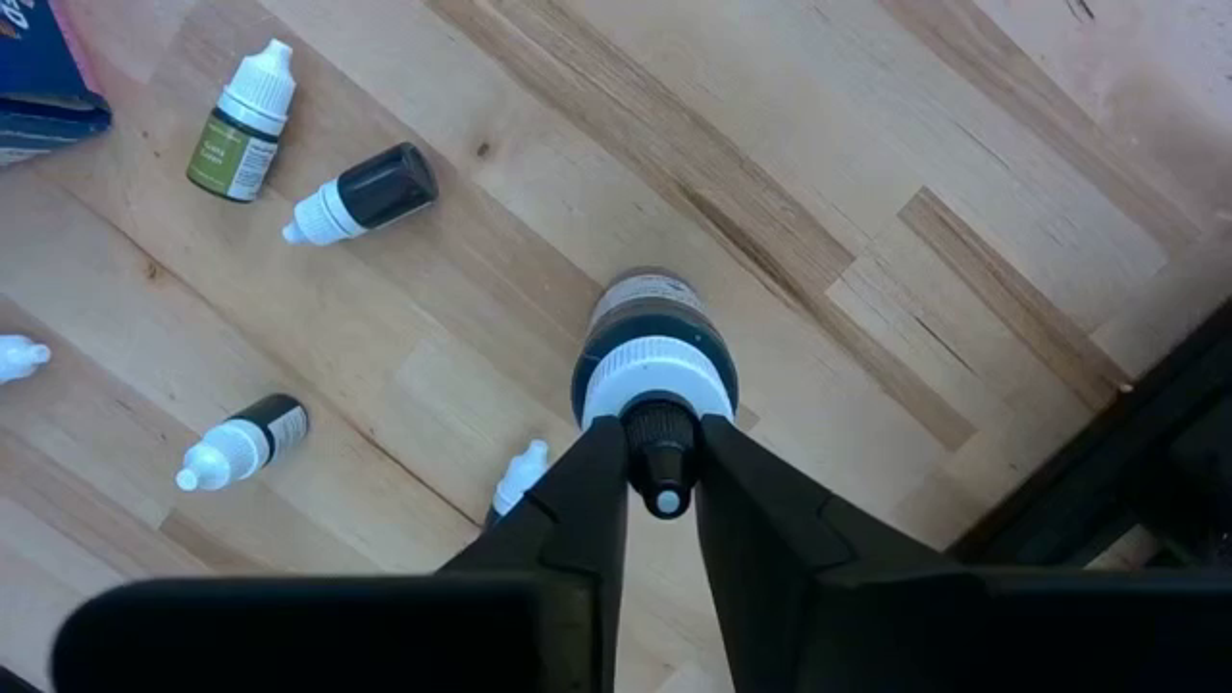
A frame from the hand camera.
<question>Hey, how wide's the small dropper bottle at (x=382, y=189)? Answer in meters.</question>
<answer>0.017 m</answer>
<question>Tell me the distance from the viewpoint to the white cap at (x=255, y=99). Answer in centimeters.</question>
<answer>17.7 cm</answer>
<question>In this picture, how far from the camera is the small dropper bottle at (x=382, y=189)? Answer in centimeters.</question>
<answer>18.0 cm</answer>
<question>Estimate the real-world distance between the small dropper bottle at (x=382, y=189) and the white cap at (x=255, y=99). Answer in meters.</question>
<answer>0.044 m</answer>
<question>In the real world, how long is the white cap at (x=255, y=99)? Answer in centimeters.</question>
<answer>2.5 cm</answer>
